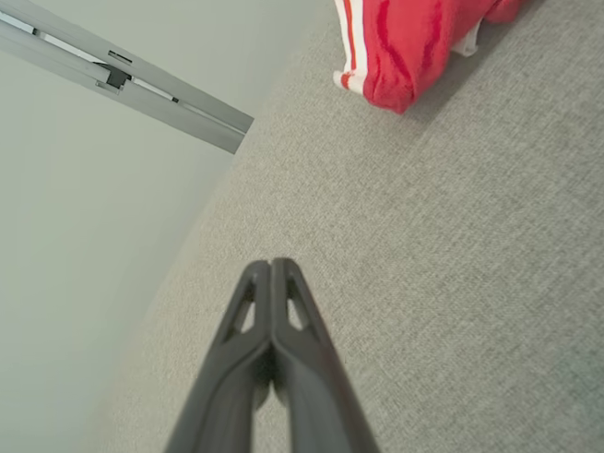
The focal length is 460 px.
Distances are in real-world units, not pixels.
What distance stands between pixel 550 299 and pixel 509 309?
0.014m

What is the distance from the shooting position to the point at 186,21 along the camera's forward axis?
2.202 feet

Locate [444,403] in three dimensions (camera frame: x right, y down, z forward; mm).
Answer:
(51, 64, 168)

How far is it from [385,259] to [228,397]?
155 millimetres

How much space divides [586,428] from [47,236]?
2.588 ft

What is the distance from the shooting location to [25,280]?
0.754 metres

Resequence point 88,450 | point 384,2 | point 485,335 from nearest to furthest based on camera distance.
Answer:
point 485,335 → point 384,2 → point 88,450

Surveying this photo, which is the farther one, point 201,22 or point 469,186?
point 201,22

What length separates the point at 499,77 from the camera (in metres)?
0.200

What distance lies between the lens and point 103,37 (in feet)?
2.112

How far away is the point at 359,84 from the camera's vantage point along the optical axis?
21.0cm

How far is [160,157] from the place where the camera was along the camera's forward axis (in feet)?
2.483

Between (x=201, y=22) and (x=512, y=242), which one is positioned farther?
(x=201, y=22)

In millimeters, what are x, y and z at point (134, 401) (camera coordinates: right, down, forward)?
(-165, 172, 429)

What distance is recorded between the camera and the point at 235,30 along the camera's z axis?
2.293ft

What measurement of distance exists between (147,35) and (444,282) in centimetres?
63.8

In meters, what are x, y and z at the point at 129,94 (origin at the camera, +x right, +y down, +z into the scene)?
(-0.263, -0.201, 0.673)

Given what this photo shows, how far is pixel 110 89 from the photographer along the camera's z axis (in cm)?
65.6

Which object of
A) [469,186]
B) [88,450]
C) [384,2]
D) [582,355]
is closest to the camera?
[582,355]

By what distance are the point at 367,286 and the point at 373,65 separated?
100 millimetres

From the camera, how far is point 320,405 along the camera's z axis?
0.221ft

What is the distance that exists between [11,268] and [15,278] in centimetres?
2.0

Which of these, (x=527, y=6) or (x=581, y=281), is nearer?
(x=581, y=281)
